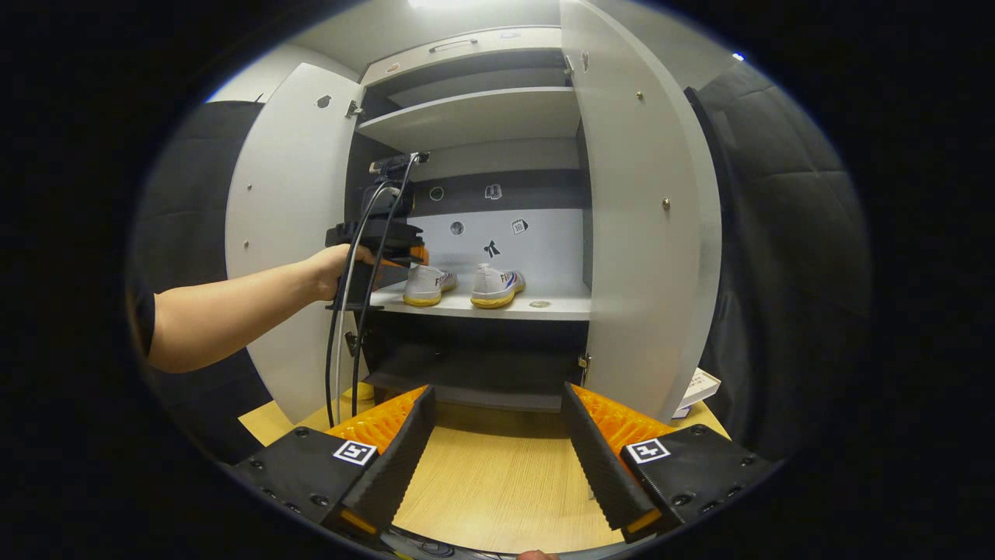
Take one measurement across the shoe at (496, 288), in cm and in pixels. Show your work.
Actual size ~ 7.0 cm
Edges: (474, 283), (516, 293)
Size in pixels = sqrt((516 - 474)**2 + (293 - 283)**2) = 43 px
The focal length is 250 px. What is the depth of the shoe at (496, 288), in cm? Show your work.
Depth = focal length * actual size / size in pixels = 250 * 7.0 / 43 = 40.7 cm
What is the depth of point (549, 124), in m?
0.460
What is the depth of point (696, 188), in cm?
8.4
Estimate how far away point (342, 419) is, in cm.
41.4
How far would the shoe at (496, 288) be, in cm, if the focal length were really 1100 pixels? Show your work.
Depth = focal length * actual size / size in pixels = 1100 * 7.0 / 43 = 179.1 cm
